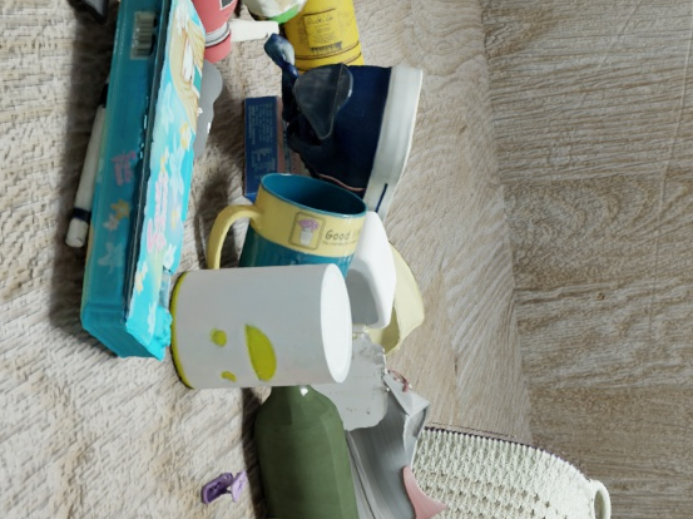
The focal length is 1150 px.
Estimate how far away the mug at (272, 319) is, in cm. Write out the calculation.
Opposite edges: (171, 330), (351, 323)
Real size ≈ 12.4 cm
Size in pixels = sqrt((351 - 171)^2 + (330 - 323)^2) = 180 px
Depth = focal length * real size / size in pixels = 1150 * 12.4 / 180 = 79.2 cm
